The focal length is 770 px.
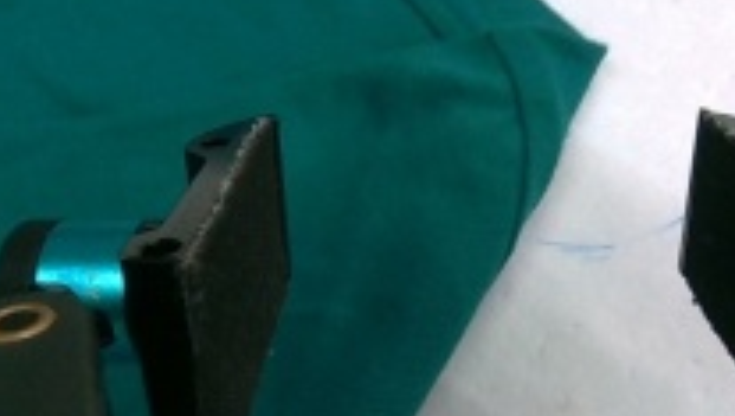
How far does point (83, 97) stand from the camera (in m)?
0.160

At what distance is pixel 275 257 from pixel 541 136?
6.5 centimetres

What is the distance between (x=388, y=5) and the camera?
0.164 meters

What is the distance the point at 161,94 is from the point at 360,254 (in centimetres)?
5.5

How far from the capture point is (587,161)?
0.148 metres

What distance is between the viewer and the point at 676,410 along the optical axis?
126mm

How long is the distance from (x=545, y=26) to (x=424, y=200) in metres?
0.047

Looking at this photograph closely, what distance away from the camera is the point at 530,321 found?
5.30 inches

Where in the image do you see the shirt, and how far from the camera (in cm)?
[30,5], 17.1 cm

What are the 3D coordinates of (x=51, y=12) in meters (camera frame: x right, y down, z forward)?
(-0.067, -0.042, 0.170)

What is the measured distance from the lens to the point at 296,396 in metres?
0.129

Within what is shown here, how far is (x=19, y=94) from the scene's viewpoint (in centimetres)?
16.1

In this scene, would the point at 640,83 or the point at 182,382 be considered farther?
the point at 640,83

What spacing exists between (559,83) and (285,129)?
5.5 cm

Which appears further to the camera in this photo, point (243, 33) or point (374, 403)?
point (243, 33)

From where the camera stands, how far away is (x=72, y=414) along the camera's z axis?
0.062 m

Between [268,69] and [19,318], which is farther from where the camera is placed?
[268,69]

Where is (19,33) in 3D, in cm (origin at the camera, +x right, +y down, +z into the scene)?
(-7.3, -3.7, 16.8)
